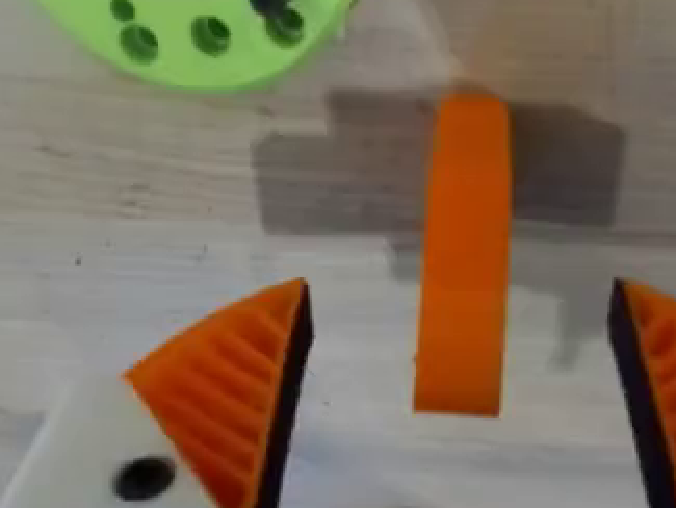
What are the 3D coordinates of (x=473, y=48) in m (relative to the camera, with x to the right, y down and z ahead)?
(0.037, -0.056, 0.208)

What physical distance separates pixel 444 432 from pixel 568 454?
0.05 m

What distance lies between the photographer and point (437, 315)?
16.5 centimetres

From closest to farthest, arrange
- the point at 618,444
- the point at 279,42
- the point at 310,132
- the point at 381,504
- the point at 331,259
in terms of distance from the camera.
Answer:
the point at 279,42 < the point at 310,132 < the point at 331,259 < the point at 618,444 < the point at 381,504

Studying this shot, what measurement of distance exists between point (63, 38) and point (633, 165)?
0.17 metres

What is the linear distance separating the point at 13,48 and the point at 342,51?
0.307ft

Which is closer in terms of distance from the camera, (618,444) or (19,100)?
(19,100)

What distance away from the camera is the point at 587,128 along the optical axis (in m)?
0.21

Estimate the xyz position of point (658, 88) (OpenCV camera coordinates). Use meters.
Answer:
(0.089, -0.047, 0.204)

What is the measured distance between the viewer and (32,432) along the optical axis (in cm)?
32.7

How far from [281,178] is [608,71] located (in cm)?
10.2

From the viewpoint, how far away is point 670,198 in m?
0.22

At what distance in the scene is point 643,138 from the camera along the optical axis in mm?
213

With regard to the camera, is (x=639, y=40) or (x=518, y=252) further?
(x=518, y=252)

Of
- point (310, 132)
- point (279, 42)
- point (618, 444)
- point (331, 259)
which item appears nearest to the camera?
point (279, 42)

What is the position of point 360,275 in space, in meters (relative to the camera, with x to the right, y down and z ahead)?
(0.008, 0.007, 0.257)

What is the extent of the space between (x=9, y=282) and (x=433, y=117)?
6.31 inches

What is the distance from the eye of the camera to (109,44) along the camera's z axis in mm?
207

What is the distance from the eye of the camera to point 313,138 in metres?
0.23

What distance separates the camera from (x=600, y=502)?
30.0 cm

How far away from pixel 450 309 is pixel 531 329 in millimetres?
102

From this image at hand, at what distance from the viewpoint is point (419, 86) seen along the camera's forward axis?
21.7 cm
